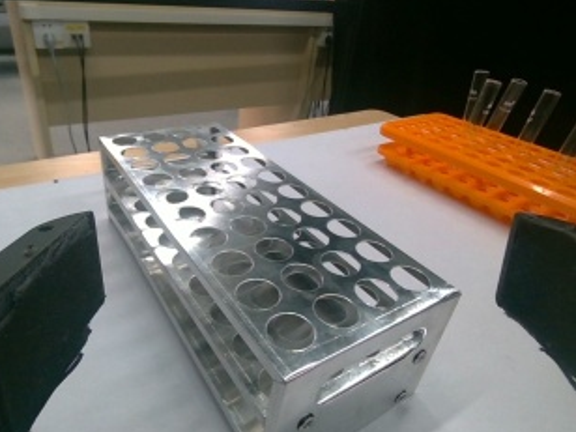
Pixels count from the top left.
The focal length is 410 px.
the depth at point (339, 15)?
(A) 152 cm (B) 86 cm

(A) 152 cm

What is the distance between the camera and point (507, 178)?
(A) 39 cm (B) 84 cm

(A) 39 cm

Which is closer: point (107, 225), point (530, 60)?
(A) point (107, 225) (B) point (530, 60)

(A) point (107, 225)

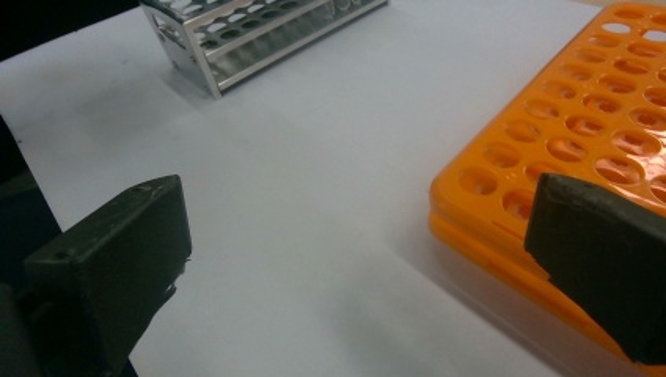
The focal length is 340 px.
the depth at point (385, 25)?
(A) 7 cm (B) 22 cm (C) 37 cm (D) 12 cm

(C) 37 cm

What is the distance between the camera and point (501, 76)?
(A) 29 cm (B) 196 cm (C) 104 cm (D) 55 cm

(A) 29 cm

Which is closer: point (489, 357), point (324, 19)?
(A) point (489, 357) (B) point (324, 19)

(A) point (489, 357)

